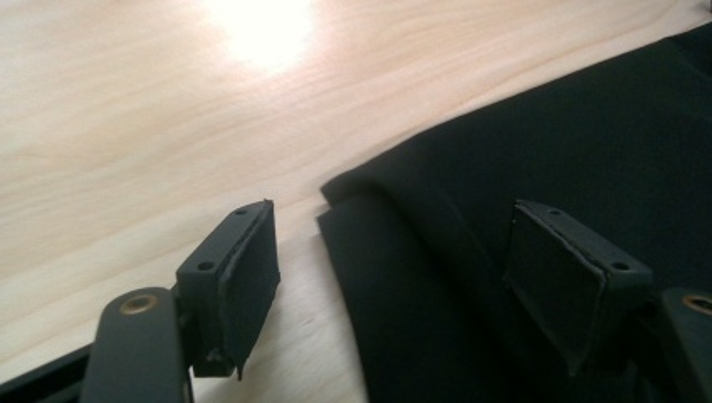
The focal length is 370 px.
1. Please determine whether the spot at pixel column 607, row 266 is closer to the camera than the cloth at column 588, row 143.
yes
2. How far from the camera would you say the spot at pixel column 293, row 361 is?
114 mm
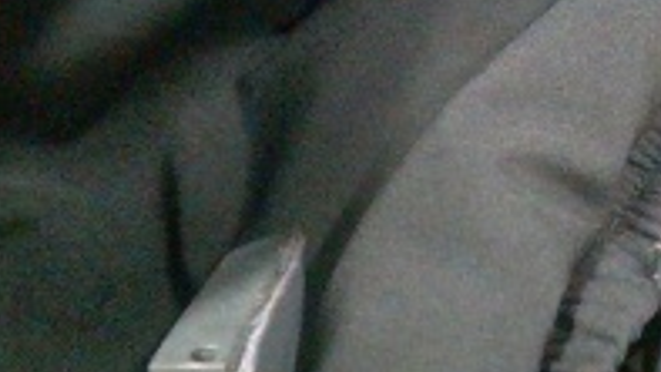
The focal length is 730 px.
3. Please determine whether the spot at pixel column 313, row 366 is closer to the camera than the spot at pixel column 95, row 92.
yes
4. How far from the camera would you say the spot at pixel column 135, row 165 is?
131 mm
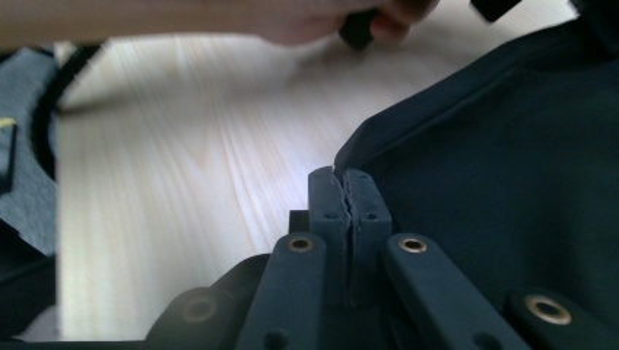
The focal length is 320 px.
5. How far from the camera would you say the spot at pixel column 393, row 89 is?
180 mm
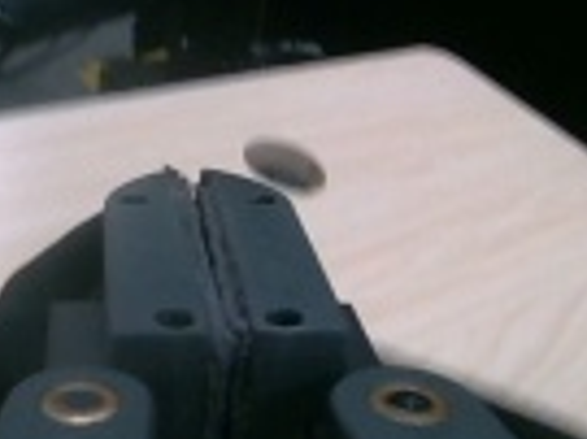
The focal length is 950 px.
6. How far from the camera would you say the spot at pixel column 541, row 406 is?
480 mm
